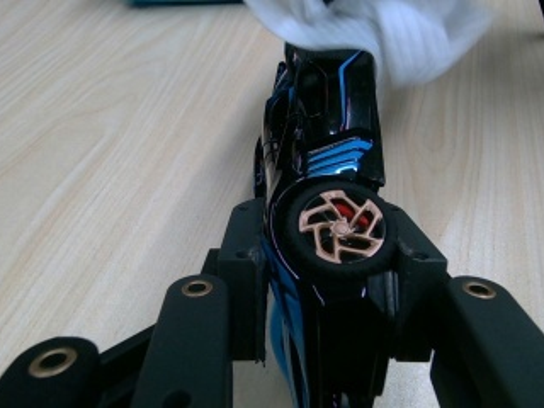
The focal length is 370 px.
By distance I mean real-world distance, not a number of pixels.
The direct distance between the point at column 2, row 368 and the point at column 194, row 269 works out to 2.6 inches.
The point at column 543, row 175 sits 6.4 inches from the camera.
In this image, the depth of the point at column 2, row 368 is roughly 4.7 inches.
The z-distance from the camera to the point at column 177, row 63 is 8.8 inches.
Of the point at column 73, row 170 and the point at column 526, row 29, the one sitting further away is the point at column 526, row 29.
By my estimate, the point at column 194, row 269 is 5.5 inches from the camera.
